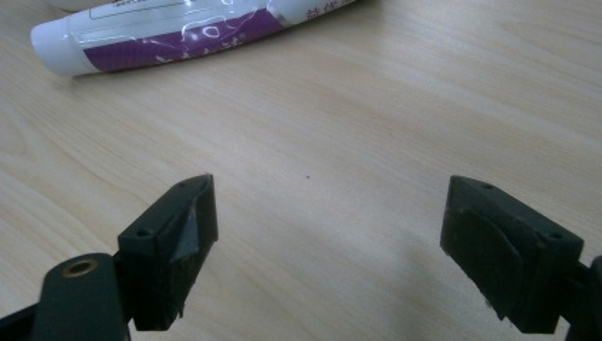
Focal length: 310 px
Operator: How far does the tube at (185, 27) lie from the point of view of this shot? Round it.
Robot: 16 centimetres
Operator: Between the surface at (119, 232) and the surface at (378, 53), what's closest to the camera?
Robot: the surface at (119, 232)
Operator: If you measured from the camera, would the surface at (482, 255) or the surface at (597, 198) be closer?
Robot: the surface at (482, 255)
